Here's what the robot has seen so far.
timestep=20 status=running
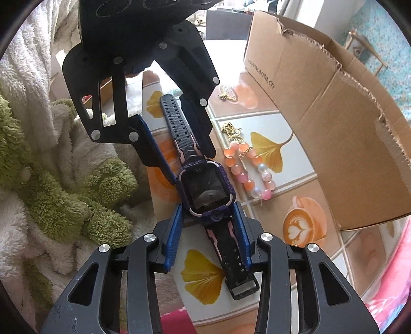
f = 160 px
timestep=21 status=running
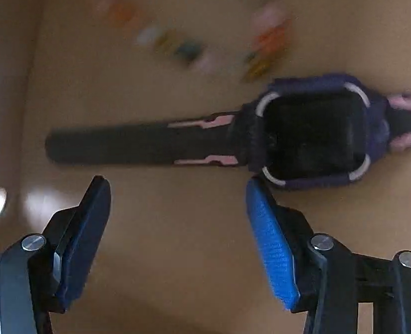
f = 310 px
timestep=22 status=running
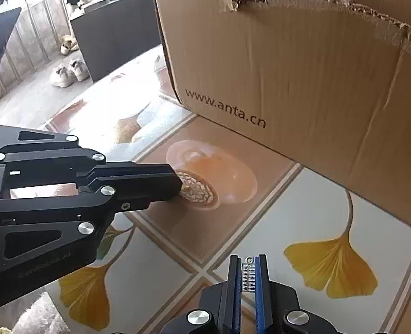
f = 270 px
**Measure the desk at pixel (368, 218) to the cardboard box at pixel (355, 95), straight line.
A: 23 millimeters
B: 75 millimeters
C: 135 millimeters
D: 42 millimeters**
B: 75 millimeters

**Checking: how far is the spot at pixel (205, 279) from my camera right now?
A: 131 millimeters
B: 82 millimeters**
A: 131 millimeters

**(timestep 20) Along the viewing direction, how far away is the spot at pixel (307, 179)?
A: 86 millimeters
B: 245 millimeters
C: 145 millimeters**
C: 145 millimeters

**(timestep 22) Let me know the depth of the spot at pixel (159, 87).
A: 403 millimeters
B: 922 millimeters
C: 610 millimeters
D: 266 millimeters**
D: 266 millimeters

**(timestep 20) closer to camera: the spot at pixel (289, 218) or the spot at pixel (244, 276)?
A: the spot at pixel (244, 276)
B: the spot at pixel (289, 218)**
A: the spot at pixel (244, 276)

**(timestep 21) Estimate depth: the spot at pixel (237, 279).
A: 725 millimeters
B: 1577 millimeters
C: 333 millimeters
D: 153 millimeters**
D: 153 millimeters

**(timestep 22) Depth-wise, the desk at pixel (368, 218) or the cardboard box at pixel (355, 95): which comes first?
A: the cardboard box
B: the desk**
A: the cardboard box

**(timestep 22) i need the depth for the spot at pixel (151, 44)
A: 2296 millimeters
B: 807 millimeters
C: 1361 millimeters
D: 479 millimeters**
C: 1361 millimeters

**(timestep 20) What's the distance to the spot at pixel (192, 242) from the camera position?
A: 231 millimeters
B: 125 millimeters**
B: 125 millimeters

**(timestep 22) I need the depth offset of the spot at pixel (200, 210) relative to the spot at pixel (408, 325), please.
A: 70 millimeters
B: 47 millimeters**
A: 70 millimeters

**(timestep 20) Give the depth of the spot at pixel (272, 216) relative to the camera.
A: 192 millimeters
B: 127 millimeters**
B: 127 millimeters

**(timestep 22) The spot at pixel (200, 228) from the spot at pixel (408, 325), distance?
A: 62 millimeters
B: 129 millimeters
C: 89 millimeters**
B: 129 millimeters

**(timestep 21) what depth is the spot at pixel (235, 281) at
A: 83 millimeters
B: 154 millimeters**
B: 154 millimeters

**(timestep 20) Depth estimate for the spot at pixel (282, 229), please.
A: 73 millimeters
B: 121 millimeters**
B: 121 millimeters

